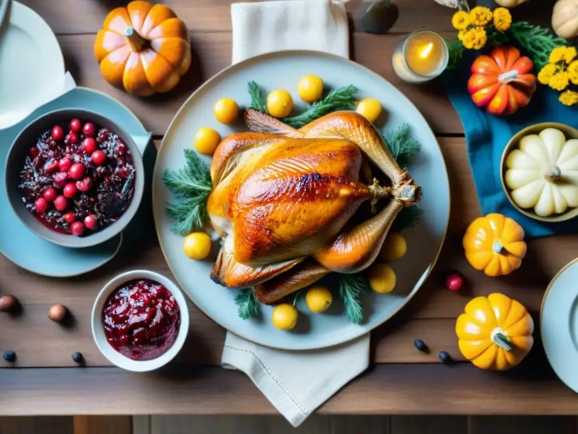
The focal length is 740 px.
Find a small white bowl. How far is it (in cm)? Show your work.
Location: (113, 352)
Opposite edges: (129, 370), (148, 270)
Span in the image = √((148 − 129)² + (370 − 270)²) = 102 px
Actual span ≈ 12.8 cm
Distance from the camera = focal length × actual span / span in the image = 740 × 12.8 / 102 = 92.9 cm
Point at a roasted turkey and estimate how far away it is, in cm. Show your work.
Location: (299, 200)
Opposite edges: (211, 273), (389, 152)
Span in the image = √((389 − 211)² + (273 − 152)²) = 215 px
Actual span ≈ 25.9 cm
Distance from the camera = focal length × actual span / span in the image = 740 × 25.9 / 215 = 89.1 cm
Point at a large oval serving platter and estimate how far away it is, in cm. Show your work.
Location: (416, 236)
Opposite edges: (252, 57), (354, 338)
Span in the image = √((354 − 252)² + (338 − 57)²) = 299 px
Actual span ≈ 39.9 cm
Distance from the camera = focal length × actual span / span in the image = 740 × 39.9 / 299 = 98.7 cm
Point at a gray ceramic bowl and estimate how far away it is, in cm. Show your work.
Location: (31, 141)
Opposite edges: (24, 127), (115, 234)
Span in the image = √((115 − 24)² + (234 − 127)²) = 140 px
Actual span ≈ 17.3 cm
Distance from the camera = focal length × actual span / span in the image = 740 × 17.3 / 140 = 91.4 cm
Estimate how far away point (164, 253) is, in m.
0.972
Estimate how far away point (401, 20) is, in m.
1.030
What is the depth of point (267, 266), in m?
0.913
